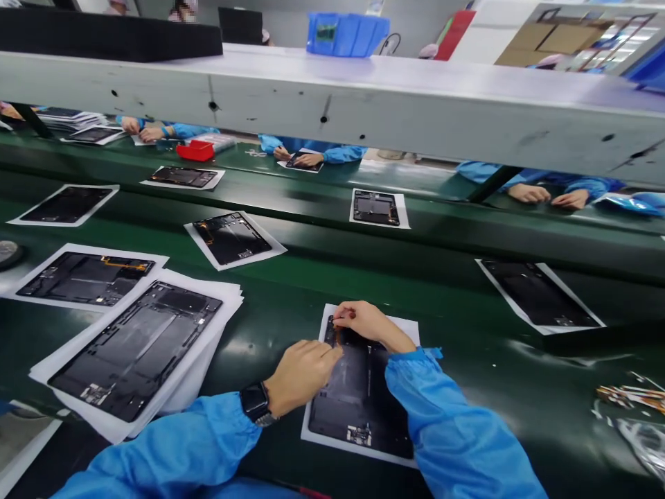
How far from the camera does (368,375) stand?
0.407 meters

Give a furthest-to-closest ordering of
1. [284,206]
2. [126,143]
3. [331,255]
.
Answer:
[126,143], [284,206], [331,255]

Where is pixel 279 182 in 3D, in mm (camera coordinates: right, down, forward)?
(-212, -353, 831)

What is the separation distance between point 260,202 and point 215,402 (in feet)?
2.216

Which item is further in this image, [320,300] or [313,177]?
[313,177]

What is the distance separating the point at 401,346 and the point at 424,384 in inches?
2.52

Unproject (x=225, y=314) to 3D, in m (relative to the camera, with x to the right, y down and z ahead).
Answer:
(-0.200, 0.161, 0.363)

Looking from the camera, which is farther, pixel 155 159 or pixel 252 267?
pixel 155 159

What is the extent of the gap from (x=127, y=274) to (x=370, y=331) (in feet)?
1.805

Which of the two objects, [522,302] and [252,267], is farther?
[522,302]

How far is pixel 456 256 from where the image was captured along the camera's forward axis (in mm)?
727

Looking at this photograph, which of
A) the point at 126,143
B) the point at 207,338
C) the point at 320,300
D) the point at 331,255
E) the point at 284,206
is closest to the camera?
the point at 207,338

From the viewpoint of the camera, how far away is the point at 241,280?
0.481m

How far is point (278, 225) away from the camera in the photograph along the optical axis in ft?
2.116

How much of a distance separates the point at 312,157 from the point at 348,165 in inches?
7.12

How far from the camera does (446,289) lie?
2.001 feet

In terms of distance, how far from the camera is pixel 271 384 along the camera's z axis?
0.957 ft

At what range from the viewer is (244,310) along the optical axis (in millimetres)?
435

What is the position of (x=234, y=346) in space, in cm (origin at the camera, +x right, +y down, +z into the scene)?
(-19.0, 25.2, 38.2)

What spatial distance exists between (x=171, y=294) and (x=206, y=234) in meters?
0.268

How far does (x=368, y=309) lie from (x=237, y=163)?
924mm

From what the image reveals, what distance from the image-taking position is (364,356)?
1.407 ft

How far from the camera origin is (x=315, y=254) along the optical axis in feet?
1.943
